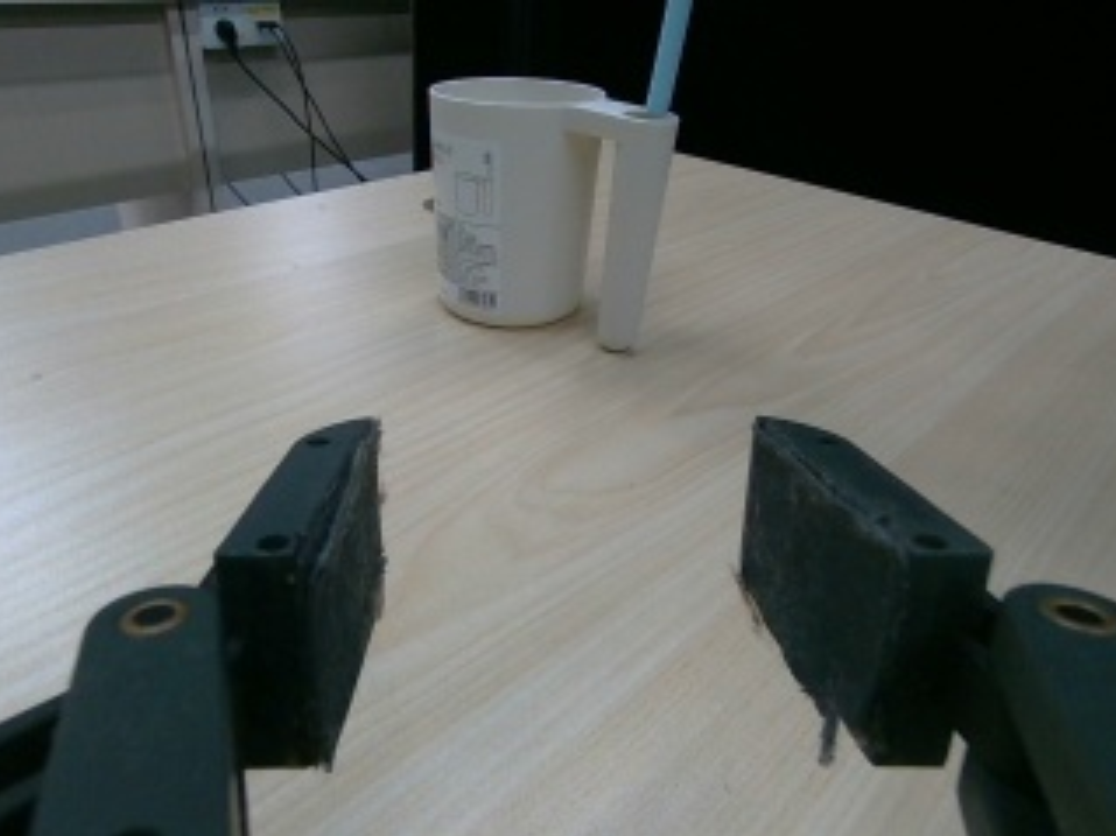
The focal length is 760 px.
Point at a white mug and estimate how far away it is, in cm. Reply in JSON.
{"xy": [509, 183], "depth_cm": 30.6}
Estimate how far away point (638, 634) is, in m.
0.198
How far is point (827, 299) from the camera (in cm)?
39.0
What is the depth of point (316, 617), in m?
0.072
